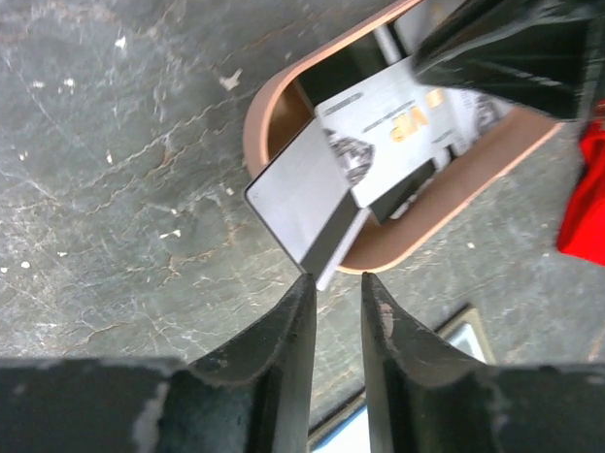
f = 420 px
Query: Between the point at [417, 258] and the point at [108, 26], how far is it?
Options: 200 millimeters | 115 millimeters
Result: 200 millimeters
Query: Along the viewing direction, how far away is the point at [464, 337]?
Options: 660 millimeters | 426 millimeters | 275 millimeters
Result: 275 millimeters
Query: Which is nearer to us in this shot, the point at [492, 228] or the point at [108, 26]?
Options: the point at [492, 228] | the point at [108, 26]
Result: the point at [108, 26]
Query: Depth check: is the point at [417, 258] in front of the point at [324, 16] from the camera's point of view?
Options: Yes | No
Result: No
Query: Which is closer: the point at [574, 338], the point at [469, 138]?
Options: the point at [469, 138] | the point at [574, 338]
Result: the point at [469, 138]
